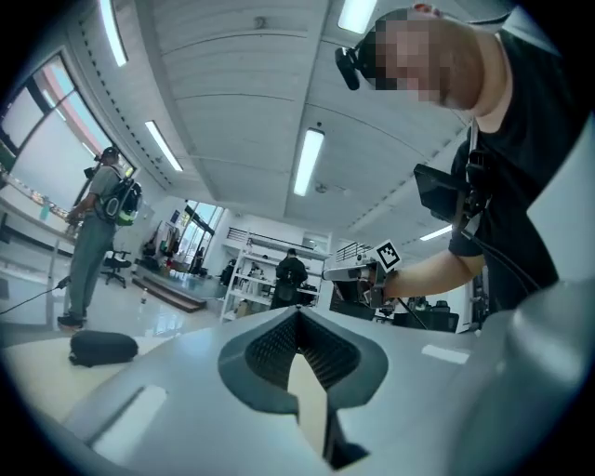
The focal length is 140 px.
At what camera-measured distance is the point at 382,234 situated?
3.732 meters

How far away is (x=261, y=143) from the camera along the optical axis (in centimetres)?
189.6

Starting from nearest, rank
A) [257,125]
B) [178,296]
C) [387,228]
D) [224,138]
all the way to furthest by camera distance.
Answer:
[257,125] < [224,138] < [178,296] < [387,228]

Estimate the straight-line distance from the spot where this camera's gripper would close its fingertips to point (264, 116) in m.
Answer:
2.171

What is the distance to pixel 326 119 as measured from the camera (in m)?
1.397

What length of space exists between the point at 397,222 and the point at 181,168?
491.0 cm

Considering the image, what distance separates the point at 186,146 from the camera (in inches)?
72.46

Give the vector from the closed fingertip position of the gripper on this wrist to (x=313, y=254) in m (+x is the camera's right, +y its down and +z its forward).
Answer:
(0.356, 0.349, 3.067)

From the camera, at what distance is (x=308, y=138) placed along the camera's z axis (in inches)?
53.39

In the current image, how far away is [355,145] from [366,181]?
0.744 m

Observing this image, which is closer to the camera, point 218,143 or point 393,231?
point 218,143

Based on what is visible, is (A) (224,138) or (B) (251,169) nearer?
(A) (224,138)

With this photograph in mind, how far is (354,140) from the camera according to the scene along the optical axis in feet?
5.167

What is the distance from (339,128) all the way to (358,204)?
1.711 metres

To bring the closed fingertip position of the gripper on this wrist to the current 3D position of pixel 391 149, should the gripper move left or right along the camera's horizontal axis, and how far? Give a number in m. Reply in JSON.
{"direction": "right", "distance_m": 1.263}

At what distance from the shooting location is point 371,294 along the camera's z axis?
0.297 metres

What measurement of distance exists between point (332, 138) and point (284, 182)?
3.712 feet

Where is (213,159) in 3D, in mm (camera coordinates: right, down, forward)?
(-1639, -1503, 2279)

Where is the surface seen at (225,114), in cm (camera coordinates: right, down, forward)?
(-101.3, -171.0, 146.0)

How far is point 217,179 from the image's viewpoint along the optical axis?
112.64 inches

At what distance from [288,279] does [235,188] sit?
2.408 meters

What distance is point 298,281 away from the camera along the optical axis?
234.4 cm

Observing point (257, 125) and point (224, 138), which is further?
point (224, 138)

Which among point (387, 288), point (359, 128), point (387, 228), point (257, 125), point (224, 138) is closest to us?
point (387, 288)

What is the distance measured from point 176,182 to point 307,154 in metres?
4.155

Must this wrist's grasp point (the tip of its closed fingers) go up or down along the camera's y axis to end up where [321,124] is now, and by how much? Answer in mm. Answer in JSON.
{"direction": "up", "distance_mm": 1466}

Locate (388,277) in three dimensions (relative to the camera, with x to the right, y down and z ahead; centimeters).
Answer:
(21.7, 9.9, 29.7)
